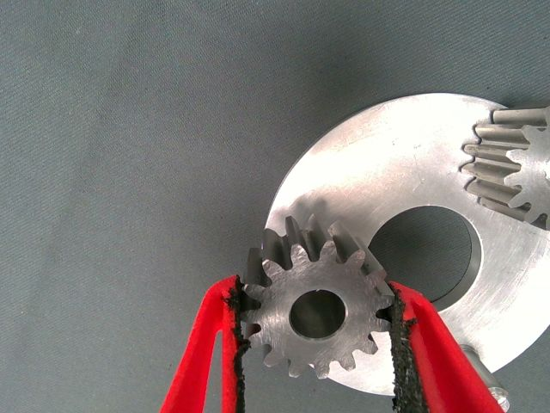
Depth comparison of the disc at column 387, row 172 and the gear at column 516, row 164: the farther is the disc.
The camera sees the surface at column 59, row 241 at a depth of six inches.
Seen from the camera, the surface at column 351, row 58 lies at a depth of five inches.
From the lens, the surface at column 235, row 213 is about five inches away.
